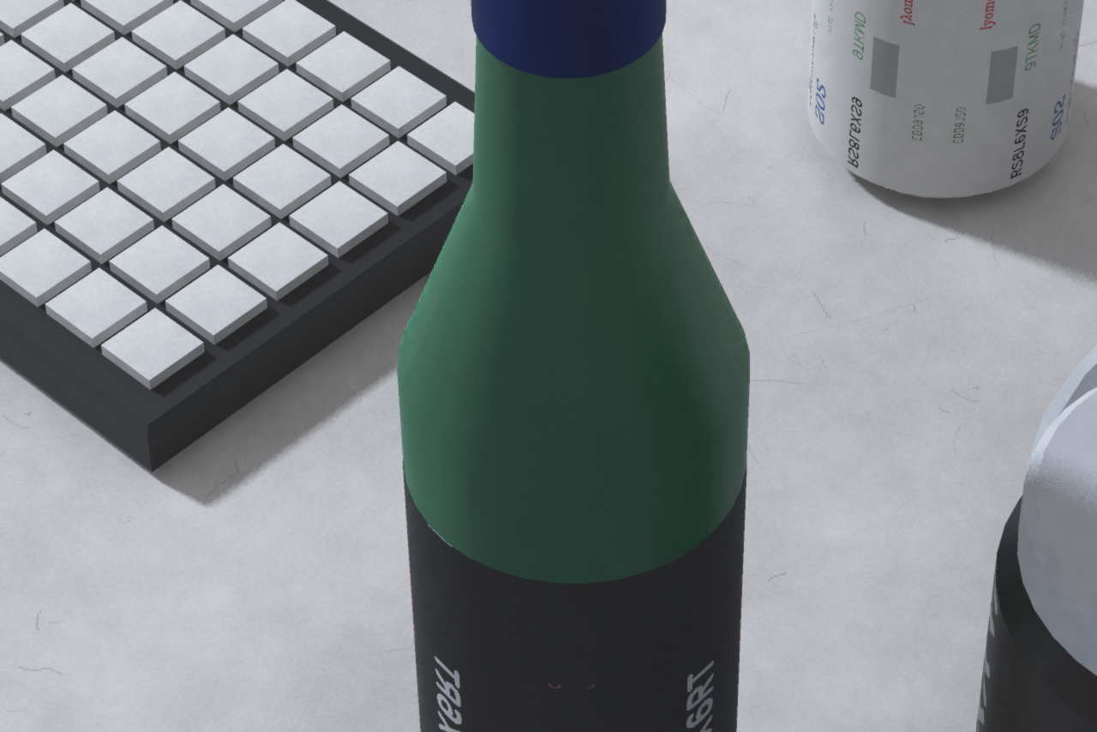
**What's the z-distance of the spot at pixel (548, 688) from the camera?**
about 599 mm

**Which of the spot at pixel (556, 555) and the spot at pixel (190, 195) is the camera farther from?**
the spot at pixel (190, 195)

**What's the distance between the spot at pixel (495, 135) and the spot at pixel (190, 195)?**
about 269 mm

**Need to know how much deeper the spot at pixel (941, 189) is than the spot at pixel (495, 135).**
about 269 mm

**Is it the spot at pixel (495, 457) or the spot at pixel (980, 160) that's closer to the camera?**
the spot at pixel (495, 457)

